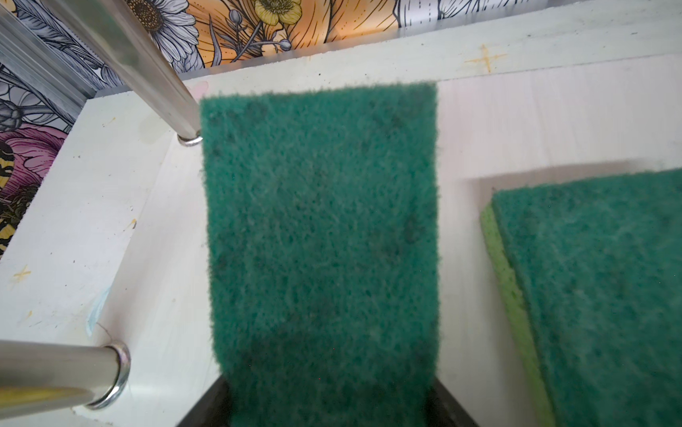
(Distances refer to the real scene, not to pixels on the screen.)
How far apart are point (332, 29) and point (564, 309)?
357 mm

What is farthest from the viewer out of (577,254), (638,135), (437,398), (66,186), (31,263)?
(66,186)

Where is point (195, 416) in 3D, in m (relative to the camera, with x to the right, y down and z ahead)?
(-0.039, 0.050, 0.066)

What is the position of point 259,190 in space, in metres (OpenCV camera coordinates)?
(-0.023, -0.006, 0.075)

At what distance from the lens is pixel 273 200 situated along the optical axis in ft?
0.25

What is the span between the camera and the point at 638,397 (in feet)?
0.26

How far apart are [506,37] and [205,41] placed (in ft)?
1.16

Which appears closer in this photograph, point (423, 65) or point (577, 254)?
point (577, 254)

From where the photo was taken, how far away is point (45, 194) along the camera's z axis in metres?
0.31

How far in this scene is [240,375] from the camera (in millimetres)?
73

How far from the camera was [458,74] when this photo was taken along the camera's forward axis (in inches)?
10.36

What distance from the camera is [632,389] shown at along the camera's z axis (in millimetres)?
81

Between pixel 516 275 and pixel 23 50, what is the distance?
1.976ft

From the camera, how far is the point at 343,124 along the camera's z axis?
0.08 m

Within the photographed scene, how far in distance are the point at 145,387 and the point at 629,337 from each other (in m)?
0.20

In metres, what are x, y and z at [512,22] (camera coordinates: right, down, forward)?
(0.165, -0.172, 0.279)

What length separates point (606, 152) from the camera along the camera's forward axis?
135 mm

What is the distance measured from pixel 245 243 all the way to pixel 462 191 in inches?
4.39

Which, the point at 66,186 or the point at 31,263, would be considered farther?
the point at 66,186

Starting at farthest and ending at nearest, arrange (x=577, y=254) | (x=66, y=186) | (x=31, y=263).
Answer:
1. (x=66, y=186)
2. (x=31, y=263)
3. (x=577, y=254)

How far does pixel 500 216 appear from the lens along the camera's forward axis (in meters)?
0.11

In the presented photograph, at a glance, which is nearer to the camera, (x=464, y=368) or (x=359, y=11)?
(x=464, y=368)

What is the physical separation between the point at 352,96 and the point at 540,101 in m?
0.13
